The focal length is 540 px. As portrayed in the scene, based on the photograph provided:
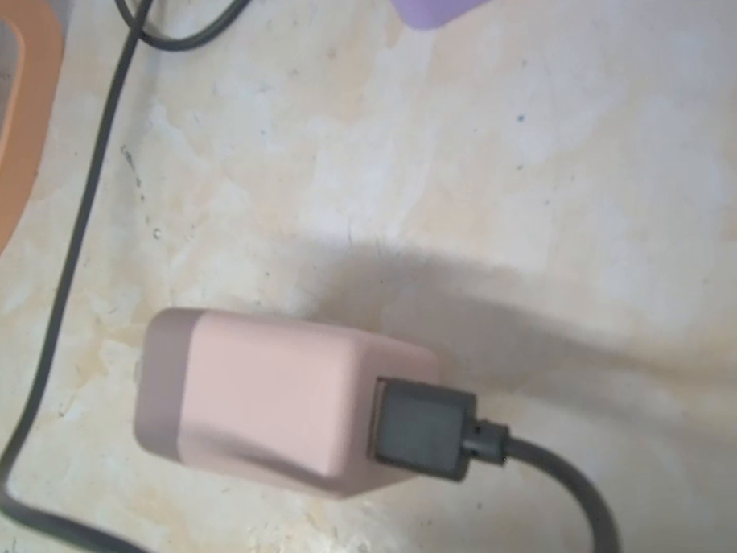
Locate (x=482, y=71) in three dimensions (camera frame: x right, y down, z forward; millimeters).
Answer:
(24, -39, 115)

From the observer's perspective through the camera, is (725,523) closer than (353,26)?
Yes

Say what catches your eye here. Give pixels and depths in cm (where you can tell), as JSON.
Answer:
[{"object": "cord", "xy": [51, 332]}, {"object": "plug", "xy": [276, 407], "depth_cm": 8.1}]

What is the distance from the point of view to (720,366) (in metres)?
0.09

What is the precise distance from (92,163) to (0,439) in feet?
0.30

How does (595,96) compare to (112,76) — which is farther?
(112,76)

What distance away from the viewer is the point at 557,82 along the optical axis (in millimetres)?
107

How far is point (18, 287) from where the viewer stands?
0.19 m

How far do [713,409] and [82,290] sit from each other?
169 millimetres

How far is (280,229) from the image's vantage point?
13.6 centimetres

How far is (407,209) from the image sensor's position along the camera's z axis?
11.9cm

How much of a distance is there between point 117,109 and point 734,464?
17.9 centimetres

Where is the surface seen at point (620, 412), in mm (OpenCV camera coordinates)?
(45, 23, 91)

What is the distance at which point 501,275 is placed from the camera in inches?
4.19

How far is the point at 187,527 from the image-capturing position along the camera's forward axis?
0.14 metres

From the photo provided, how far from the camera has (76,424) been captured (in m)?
0.17

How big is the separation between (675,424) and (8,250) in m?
0.21

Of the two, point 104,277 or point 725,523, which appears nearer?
point 725,523
